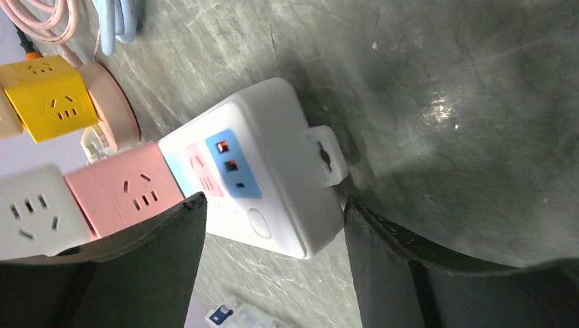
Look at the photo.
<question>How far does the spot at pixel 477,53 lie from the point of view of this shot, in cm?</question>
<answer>8.3 cm</answer>
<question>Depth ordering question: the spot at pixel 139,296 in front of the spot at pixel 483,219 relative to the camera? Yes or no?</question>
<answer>Yes</answer>
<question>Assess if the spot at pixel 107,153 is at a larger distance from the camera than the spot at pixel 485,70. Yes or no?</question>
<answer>Yes</answer>
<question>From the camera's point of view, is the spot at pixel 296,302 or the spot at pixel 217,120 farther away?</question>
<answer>The spot at pixel 296,302</answer>
